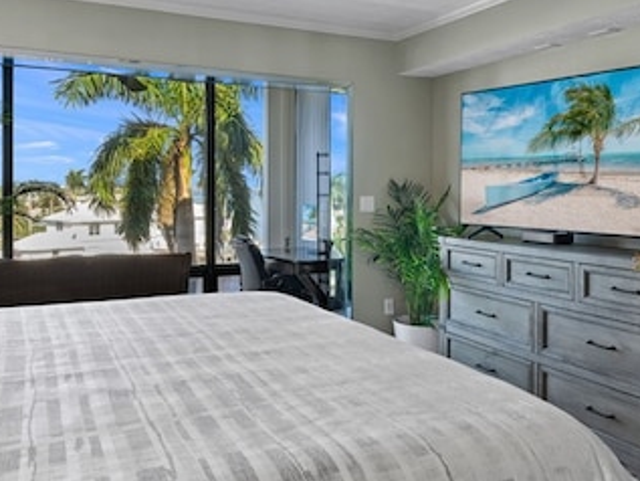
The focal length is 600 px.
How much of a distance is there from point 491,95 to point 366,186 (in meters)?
1.24

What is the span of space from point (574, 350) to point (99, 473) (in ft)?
8.57

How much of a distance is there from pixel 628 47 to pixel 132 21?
9.93 ft

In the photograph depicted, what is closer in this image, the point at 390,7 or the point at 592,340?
the point at 592,340

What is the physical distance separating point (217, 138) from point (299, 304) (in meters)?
3.12

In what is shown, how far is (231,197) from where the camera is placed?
5.47 metres

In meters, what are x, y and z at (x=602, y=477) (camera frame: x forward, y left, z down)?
(1.33, -0.59, 0.49)

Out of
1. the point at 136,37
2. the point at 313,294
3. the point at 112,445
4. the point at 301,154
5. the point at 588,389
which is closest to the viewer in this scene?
the point at 112,445

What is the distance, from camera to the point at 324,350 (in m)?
1.88

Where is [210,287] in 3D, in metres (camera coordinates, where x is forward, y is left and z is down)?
(5.29, 0.95, 0.40)

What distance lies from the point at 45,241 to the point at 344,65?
2.85 metres

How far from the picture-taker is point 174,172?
17.5ft

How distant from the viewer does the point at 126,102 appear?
5.23 metres

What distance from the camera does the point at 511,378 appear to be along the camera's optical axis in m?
3.48

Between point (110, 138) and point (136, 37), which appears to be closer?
point (136, 37)

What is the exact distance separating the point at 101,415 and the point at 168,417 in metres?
0.15

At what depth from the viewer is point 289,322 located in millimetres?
2238

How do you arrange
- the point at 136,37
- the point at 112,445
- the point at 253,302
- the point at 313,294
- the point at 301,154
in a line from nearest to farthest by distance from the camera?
the point at 112,445
the point at 253,302
the point at 136,37
the point at 313,294
the point at 301,154

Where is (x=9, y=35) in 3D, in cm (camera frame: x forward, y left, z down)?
(348, 186, -123)

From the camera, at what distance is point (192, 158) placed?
5333 mm

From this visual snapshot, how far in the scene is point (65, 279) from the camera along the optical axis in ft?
12.4

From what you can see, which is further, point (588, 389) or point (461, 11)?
point (461, 11)

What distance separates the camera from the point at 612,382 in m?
2.92
